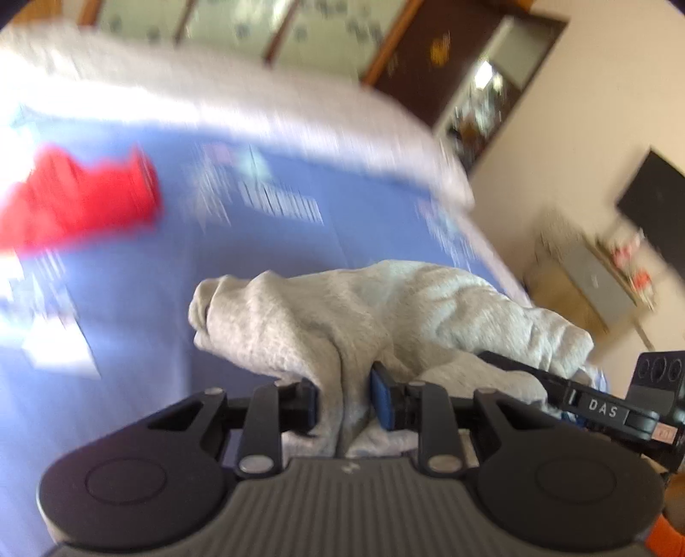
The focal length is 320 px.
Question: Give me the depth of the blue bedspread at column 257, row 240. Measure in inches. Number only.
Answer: 18.2

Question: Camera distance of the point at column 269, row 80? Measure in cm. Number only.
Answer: 94.0

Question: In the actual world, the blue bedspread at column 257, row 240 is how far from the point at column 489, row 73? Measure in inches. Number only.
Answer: 117.3

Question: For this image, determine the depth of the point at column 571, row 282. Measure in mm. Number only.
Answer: 1088

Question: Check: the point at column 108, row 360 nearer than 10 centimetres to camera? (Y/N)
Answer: N

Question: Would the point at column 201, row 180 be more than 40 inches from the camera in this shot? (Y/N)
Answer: N

